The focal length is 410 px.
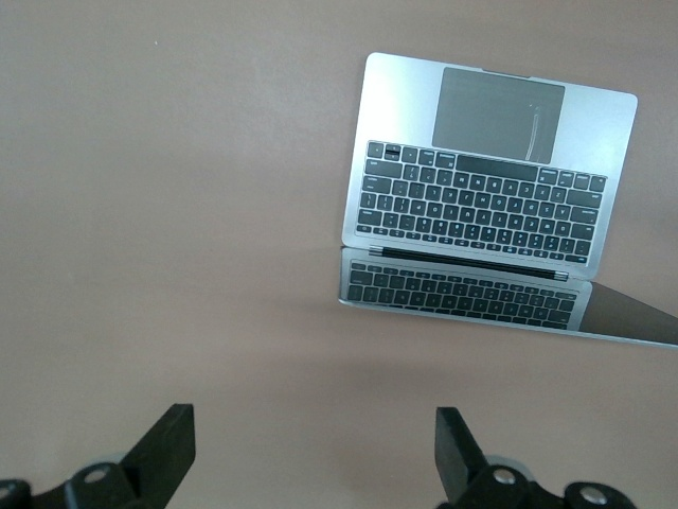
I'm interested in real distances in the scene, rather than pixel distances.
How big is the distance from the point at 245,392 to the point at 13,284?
29.9 cm

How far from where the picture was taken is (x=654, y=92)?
45.1 cm

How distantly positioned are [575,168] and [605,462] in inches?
14.82

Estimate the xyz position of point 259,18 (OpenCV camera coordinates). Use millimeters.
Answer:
(-89, -257, 435)

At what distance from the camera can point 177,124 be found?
1.480ft

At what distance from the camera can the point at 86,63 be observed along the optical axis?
439 mm

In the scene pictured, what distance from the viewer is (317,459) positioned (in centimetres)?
51.6

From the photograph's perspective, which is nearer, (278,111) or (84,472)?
(84,472)

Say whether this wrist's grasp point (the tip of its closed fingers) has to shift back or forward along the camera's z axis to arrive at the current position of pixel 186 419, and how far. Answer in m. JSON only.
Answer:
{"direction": "back", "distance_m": 0.020}

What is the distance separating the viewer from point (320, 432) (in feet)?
1.673

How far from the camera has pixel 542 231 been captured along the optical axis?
46.9cm

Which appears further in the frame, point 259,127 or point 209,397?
point 209,397

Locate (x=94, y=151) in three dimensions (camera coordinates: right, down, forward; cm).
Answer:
(-27.6, -12.0, 45.4)

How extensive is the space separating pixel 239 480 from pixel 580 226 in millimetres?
518

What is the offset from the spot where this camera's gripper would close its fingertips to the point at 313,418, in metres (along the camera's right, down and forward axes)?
(-0.026, 0.135, 0.343)

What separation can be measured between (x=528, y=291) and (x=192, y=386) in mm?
396

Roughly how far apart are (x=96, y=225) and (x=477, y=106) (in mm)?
448

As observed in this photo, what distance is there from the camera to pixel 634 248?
1.572ft

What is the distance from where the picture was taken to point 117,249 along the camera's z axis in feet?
1.547

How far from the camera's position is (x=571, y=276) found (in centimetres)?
47.9

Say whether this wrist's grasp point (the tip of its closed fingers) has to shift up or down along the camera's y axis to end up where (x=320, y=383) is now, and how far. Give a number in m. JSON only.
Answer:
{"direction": "down", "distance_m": 0.089}

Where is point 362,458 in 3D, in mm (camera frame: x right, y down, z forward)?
(26, 252, 516)

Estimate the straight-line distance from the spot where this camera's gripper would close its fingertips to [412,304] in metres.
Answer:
0.138

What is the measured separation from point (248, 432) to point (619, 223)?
1.674ft
